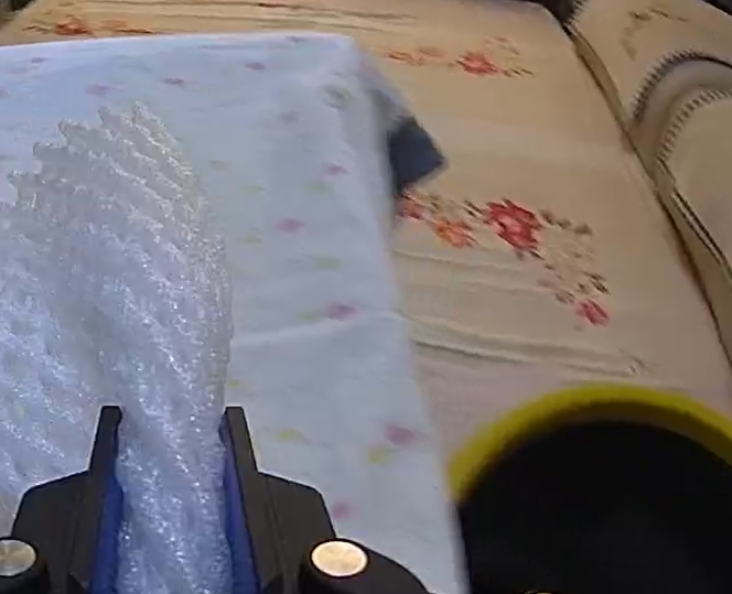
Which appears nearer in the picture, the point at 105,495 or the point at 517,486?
the point at 105,495

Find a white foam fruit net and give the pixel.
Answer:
(87,259)

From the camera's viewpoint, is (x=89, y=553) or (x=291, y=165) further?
(x=291, y=165)

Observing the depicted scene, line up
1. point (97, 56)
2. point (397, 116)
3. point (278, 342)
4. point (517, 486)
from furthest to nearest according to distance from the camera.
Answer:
1. point (397, 116)
2. point (97, 56)
3. point (517, 486)
4. point (278, 342)

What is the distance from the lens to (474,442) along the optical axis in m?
0.300

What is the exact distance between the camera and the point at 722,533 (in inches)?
12.67

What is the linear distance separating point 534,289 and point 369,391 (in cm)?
89.6

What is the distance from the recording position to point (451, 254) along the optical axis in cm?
114.3

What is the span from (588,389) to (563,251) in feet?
2.957

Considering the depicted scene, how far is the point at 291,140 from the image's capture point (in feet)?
1.152

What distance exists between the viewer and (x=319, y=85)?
380 mm

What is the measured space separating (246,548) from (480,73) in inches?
69.54

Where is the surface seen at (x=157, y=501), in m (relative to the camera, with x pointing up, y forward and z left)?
(-0.033, 0.100, 0.032)

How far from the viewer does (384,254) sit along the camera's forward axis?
0.299m

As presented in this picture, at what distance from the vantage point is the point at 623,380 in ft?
3.209

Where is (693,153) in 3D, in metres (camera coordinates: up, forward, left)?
(0.251, 1.166, -0.641)

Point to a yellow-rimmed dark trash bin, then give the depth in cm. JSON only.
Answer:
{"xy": [649, 568], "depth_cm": 35.3}

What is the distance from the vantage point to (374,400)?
0.249 metres

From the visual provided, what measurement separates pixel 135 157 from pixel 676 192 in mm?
1266
